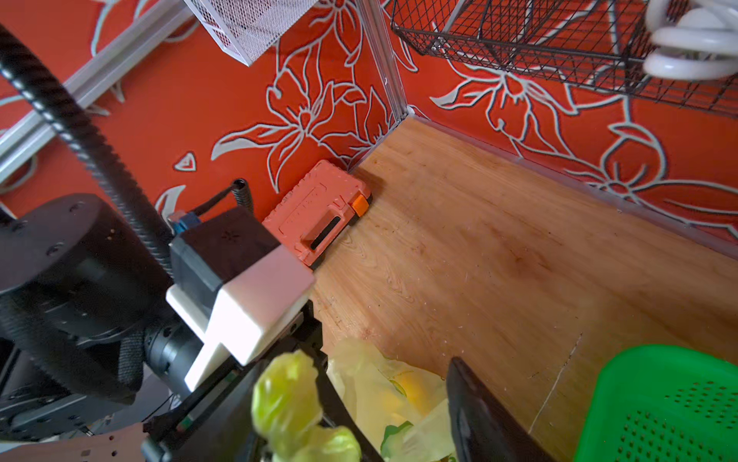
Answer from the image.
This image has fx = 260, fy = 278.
### Toward which side of the frame must the green perforated basket seen at (662, 414) be moved to get to the plastic bag seen at (285, 403)? Say left or right.
Left

### Suppose the green perforated basket seen at (662, 414) doesn't move. Would the plastic bag seen at (285, 403) have to travel farther from the camera or closer to the camera to reach it?
Farther

